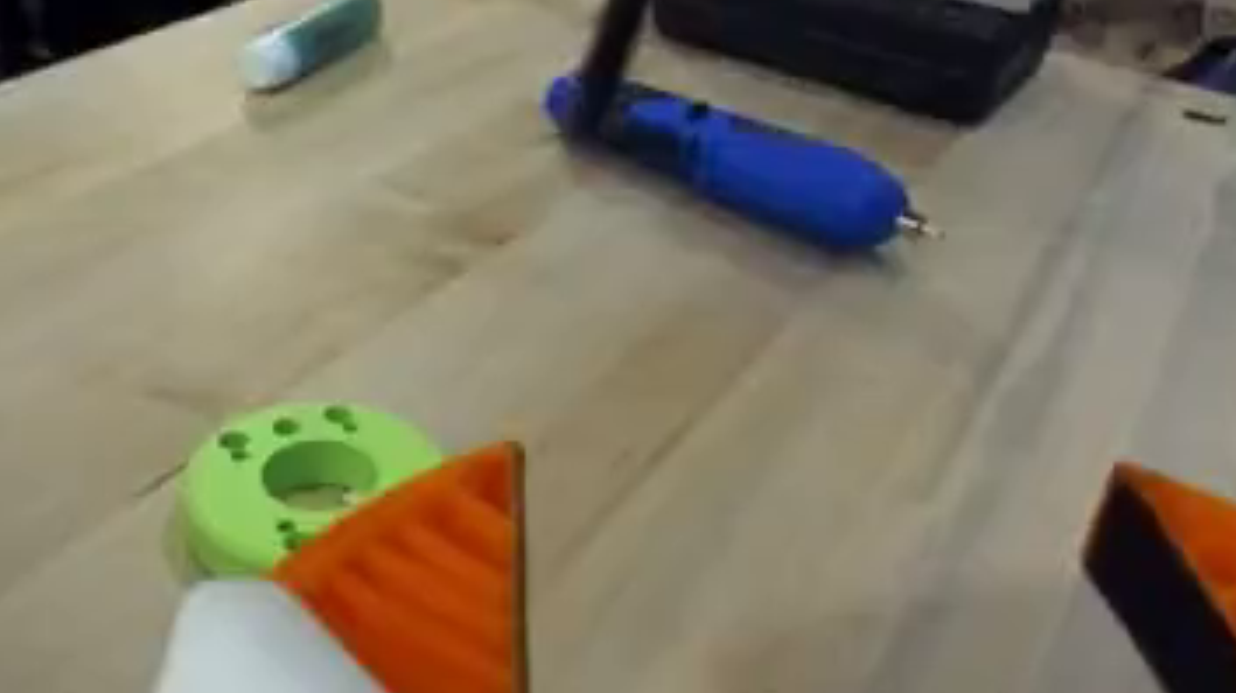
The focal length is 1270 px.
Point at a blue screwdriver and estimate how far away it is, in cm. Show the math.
Pixel: (786, 180)
Opposite edges: (745, 216), (775, 127)
Span in pixels = √((775 − 745)² + (216 − 127)²) = 94 px
True span ≈ 4.6 cm
Depth = focal length × true span / span in pixels = 1270 × 4.6 / 94 = 62.1 cm
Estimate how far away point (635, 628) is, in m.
0.405
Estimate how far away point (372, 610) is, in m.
0.157
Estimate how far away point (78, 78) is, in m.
0.720
